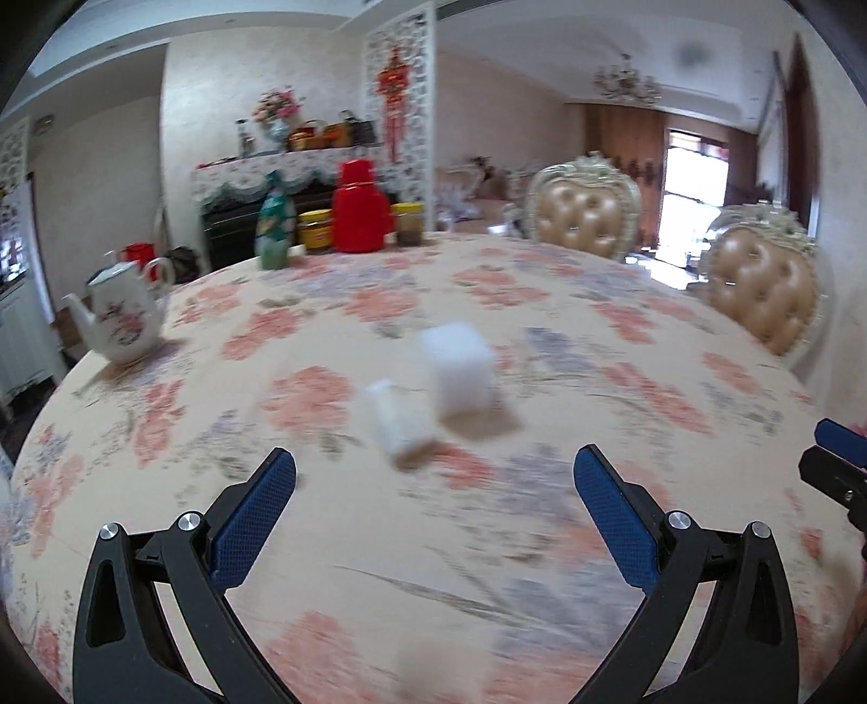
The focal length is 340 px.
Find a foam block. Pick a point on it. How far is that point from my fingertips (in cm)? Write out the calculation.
Where the fingertips would meet: pixel (436, 444), depth ~ 13.1 cm
Foam block: pixel (459, 355), depth ~ 26.3 cm
Ahead = object depth - fingertip depth = 26.3 - 13.1 = 13.2 cm
Right of the fingertips ~ 1.8 cm
Down from the fingertips ~ -3.7 cm
Straight-line distance = sqrt(ahead**2 + right**2 + down**2) = sqrt(13.2**2 + 1.8**2 + (-3.7)**2) = 13.8 cm
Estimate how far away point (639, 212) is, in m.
1.03
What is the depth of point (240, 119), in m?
1.73
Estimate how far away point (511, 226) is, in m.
3.18
